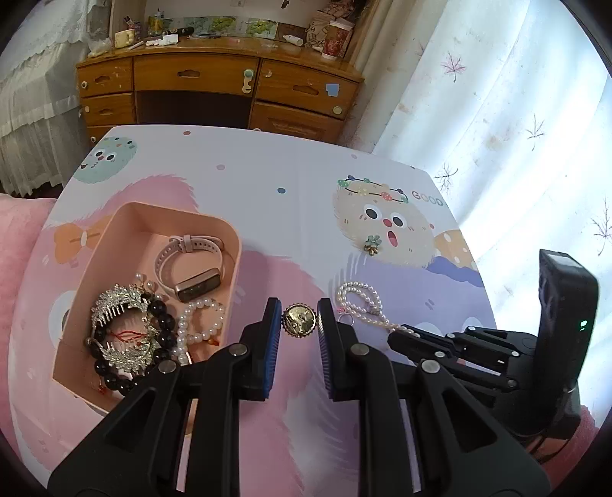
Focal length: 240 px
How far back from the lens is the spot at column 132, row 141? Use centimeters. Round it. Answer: It's 29 centimeters away.
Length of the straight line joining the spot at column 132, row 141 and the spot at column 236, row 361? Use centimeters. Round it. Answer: Somewhere around 40 centimeters.
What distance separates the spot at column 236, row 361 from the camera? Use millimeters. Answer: Depth: 70 millimeters.
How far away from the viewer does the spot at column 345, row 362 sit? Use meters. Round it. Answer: The spot at column 345, row 362 sits about 0.07 meters away.
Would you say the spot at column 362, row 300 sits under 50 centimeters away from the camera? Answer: yes
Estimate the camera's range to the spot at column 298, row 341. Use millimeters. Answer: 197 millimeters, roughly.
